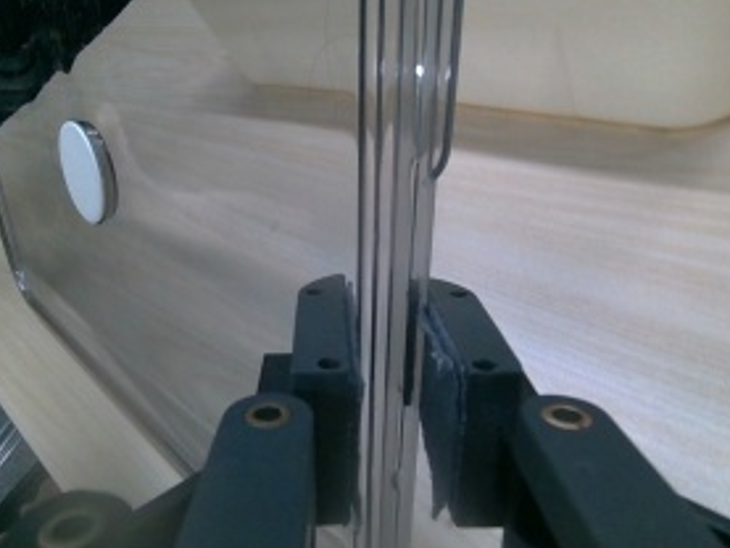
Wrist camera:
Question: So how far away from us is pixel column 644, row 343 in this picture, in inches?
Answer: 6.9 in.

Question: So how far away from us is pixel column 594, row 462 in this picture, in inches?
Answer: 2.5 in.

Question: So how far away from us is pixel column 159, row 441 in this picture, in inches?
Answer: 9.0 in.

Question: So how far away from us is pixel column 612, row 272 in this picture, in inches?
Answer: 7.6 in.

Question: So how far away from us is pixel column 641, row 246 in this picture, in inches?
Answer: 7.7 in.

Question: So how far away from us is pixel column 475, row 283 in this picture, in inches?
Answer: 8.3 in.

